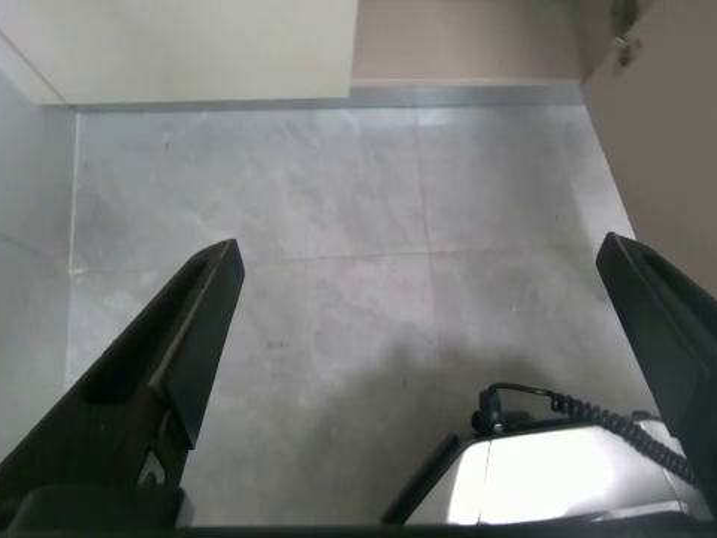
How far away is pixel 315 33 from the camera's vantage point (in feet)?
1.86

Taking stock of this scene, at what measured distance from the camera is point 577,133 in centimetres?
86.2

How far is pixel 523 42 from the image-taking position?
71.2 cm

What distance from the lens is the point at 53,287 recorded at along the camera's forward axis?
27.58 inches

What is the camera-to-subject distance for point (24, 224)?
2.107 feet

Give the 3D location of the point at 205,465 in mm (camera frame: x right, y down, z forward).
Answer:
(-215, 276, 693)

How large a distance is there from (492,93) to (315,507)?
2.160 ft

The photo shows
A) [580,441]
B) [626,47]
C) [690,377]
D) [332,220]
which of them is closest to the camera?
[690,377]

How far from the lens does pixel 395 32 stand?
69.0 centimetres

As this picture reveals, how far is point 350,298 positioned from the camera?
30.24 inches

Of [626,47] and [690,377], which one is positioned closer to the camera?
[690,377]

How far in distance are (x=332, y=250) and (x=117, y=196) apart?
33.8 cm

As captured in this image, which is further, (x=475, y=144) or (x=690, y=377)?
(x=475, y=144)

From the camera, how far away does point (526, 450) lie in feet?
1.63

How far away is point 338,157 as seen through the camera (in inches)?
32.07

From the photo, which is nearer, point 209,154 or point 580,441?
point 580,441

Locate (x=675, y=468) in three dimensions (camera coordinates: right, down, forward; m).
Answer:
(0.338, 0.212, 0.494)

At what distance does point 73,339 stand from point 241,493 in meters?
0.33

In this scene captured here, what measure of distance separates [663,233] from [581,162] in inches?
10.88

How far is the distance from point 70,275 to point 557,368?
754 millimetres

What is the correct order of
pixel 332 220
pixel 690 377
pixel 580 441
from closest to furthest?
1. pixel 690 377
2. pixel 580 441
3. pixel 332 220

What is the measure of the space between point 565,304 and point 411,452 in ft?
1.13

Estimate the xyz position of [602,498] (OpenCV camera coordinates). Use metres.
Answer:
(0.259, 0.243, 0.497)
